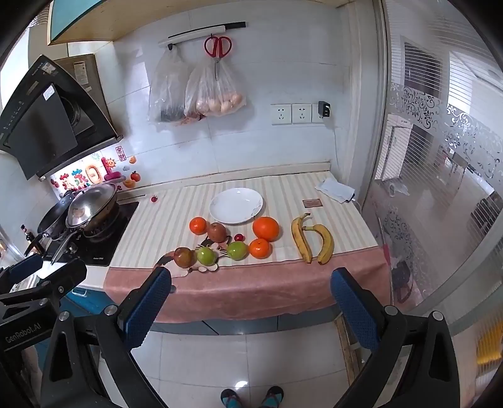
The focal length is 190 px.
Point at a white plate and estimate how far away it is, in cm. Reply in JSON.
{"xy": [234, 206], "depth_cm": 77.7}
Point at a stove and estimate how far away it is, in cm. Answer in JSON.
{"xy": [96, 248], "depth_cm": 66.8}
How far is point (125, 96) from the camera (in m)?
0.594
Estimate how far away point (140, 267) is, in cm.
59.2
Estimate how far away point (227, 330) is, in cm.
91.9
